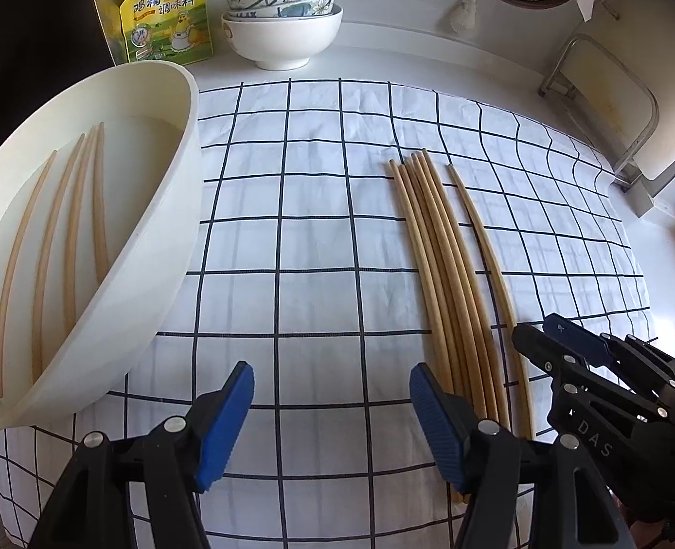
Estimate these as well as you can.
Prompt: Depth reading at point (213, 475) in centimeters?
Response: About 6.4 cm

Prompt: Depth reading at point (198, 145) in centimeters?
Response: About 13.5 cm

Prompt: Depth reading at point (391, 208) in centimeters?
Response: About 20.2 cm

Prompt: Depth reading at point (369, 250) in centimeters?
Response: About 18.5 cm

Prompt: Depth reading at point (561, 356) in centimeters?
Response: About 11.7 cm

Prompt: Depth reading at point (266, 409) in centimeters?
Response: About 14.0 cm

